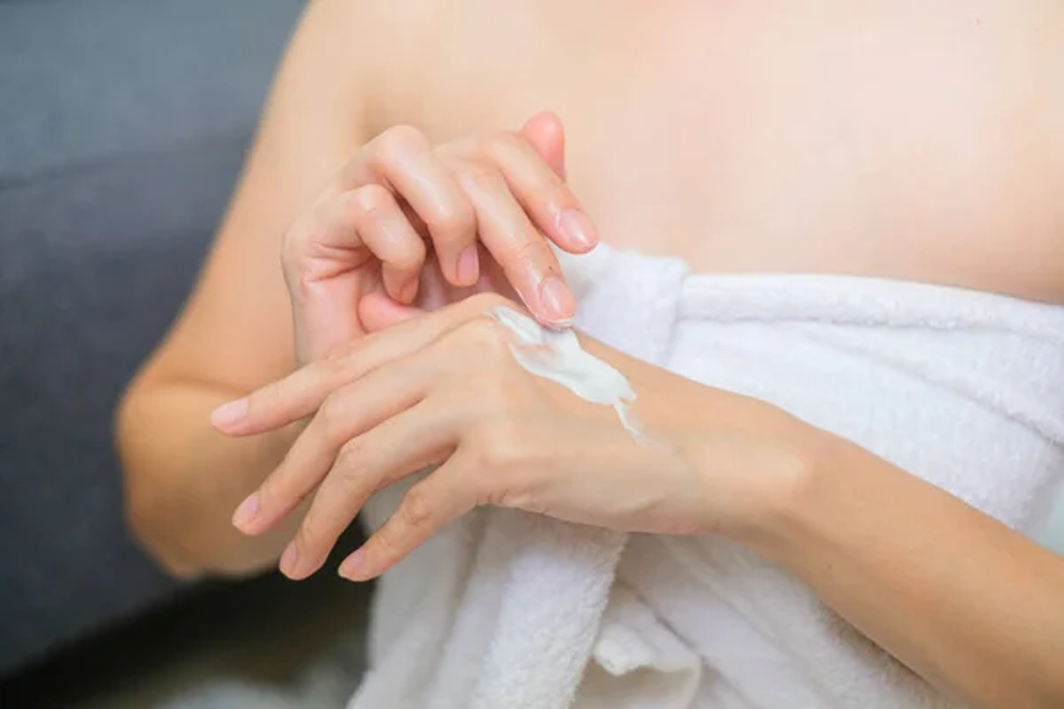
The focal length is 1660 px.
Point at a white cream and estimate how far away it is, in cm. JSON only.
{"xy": [568, 364], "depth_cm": 46.8}
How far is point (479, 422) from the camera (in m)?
0.450
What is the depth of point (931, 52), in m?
0.496
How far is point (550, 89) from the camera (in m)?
0.542
